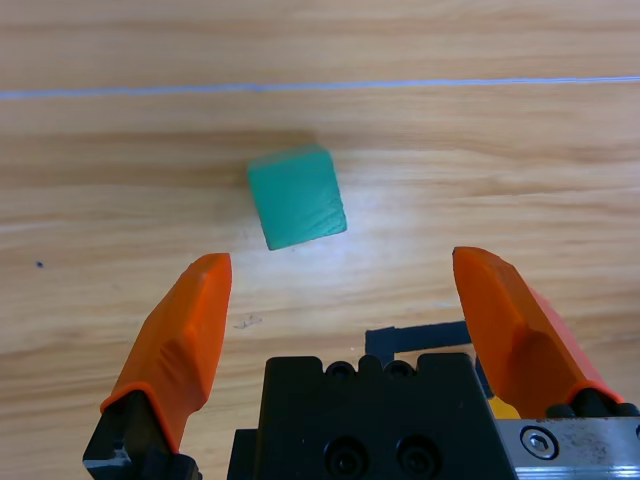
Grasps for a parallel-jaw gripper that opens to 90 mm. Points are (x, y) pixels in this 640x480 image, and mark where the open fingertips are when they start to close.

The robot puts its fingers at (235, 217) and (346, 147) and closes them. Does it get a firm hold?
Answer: Yes

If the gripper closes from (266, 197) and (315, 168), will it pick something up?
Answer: No

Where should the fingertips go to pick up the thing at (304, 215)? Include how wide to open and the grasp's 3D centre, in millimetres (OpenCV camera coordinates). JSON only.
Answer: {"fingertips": [[237, 203], [350, 174]], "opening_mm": 63, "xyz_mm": [-13, -29, 214]}

